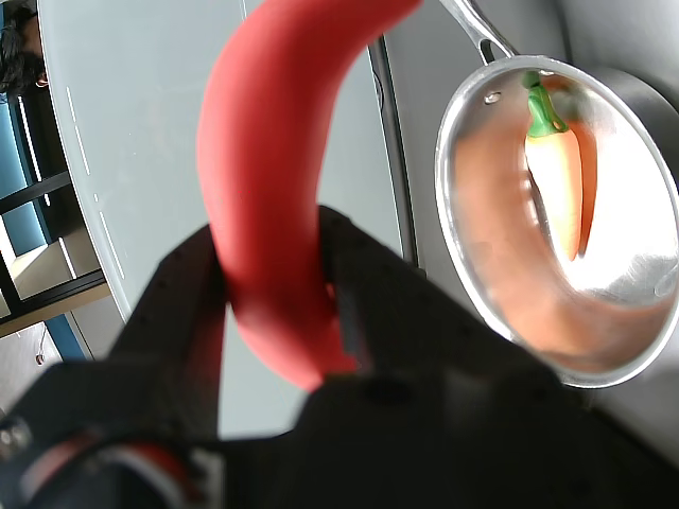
Question: The pan located at (468, 264) closer than 200 millimeters to the lens?
A) Yes B) No
Answer: B

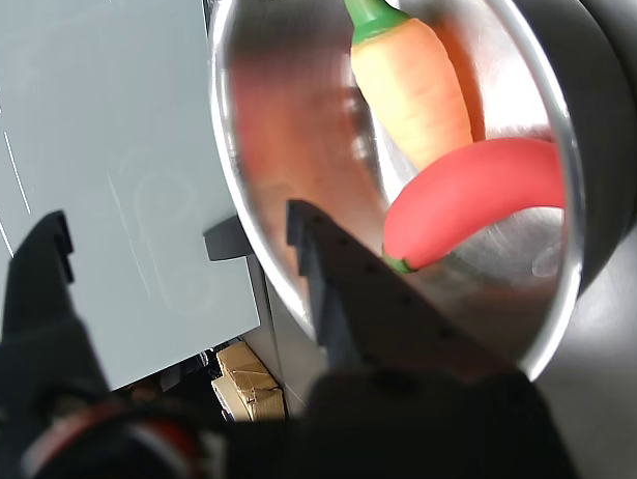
Question: Pixel (570, 364) closer than 100 millimeters to the lens?
A) Yes B) No
Answer: B

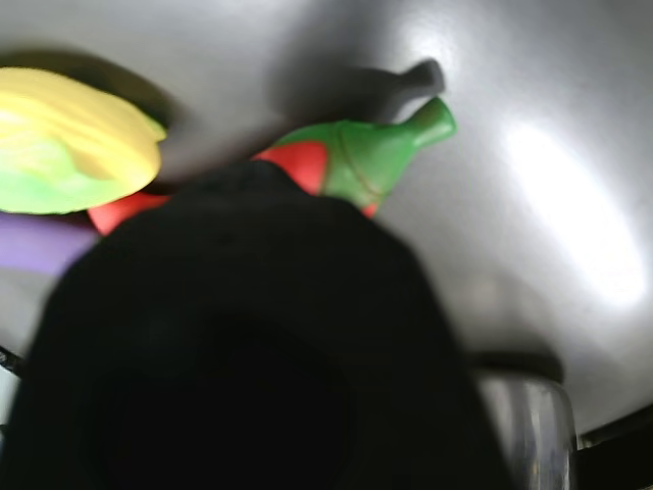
Question: Pixel (234, 48) closer than 300 millimeters to the lens?
A) Yes B) No
Answer: A

